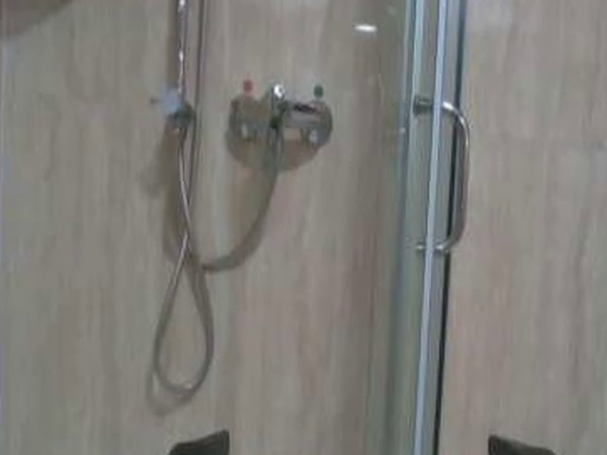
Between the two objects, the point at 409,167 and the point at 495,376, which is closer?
the point at 409,167

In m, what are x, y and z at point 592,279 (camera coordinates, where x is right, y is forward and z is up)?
(0.628, 1.142, -0.084)

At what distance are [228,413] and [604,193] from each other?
87.7 cm

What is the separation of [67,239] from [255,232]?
383 millimetres

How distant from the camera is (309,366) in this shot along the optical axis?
3.740 ft

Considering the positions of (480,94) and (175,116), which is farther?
(480,94)

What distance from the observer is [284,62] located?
115.9 cm

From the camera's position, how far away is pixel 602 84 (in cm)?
114.4

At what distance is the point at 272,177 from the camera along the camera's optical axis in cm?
114.9

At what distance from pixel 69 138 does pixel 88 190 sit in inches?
3.42

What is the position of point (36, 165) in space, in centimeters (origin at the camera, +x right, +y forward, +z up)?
(-54.2, 114.5, 9.3)

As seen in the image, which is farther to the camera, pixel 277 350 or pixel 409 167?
pixel 277 350

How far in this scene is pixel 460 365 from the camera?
114.1 centimetres

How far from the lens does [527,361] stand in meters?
1.142

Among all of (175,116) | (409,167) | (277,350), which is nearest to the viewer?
(409,167)

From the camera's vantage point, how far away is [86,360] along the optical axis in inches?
44.82

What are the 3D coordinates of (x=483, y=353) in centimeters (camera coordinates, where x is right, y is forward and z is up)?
(39.0, 114.3, -20.3)

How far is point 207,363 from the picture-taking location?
1.140 m

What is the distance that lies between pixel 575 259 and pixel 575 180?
12.7cm

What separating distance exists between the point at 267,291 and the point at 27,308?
0.489m

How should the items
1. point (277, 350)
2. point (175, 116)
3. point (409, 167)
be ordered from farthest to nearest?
point (277, 350)
point (175, 116)
point (409, 167)

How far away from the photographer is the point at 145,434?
1137 mm

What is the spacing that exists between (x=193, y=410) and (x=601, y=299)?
891 mm
